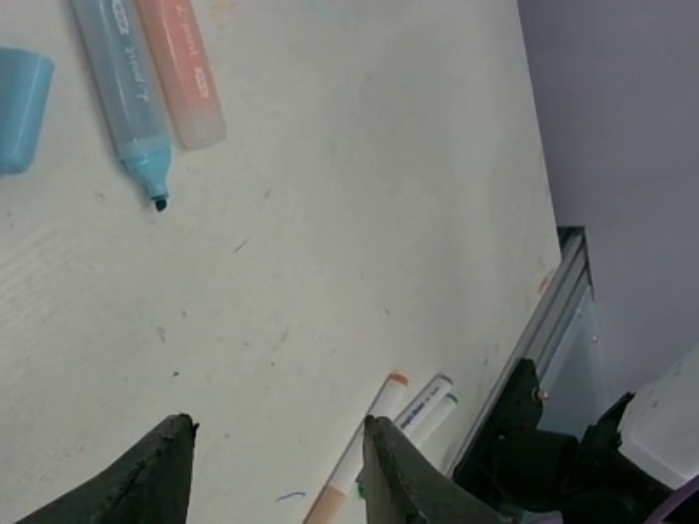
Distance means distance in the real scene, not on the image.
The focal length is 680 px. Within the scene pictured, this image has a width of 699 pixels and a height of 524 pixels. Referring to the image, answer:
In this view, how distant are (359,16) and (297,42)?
6.5 cm

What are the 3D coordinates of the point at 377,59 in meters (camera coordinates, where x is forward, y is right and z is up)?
(0.429, 0.017, 0.125)

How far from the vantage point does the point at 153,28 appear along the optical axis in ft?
0.904

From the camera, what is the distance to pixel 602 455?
1.635ft

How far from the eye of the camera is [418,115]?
0.475 metres

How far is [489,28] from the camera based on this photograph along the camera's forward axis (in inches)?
22.26

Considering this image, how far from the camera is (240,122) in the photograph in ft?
1.089

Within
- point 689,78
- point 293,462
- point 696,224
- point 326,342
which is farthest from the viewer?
point 696,224

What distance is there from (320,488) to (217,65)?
0.240 meters

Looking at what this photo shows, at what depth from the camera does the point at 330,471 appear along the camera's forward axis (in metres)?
0.399

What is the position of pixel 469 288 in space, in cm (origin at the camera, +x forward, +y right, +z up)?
(54.8, 9.6, -2.2)

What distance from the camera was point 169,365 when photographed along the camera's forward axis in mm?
297

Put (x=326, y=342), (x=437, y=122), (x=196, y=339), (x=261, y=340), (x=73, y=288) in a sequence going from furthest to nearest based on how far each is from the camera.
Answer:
(x=437, y=122) > (x=326, y=342) > (x=261, y=340) > (x=196, y=339) > (x=73, y=288)

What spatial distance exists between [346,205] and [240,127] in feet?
0.314

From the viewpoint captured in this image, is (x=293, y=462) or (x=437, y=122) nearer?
(x=293, y=462)

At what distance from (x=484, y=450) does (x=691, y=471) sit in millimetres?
154

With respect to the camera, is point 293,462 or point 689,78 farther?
point 689,78

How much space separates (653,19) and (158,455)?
0.624m

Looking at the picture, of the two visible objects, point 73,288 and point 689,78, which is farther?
point 689,78

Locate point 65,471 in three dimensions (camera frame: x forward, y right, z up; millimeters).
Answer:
(255, -112, -82)

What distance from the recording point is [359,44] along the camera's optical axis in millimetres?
414

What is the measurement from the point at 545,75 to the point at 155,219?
0.499 m

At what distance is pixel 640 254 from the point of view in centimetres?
73.9
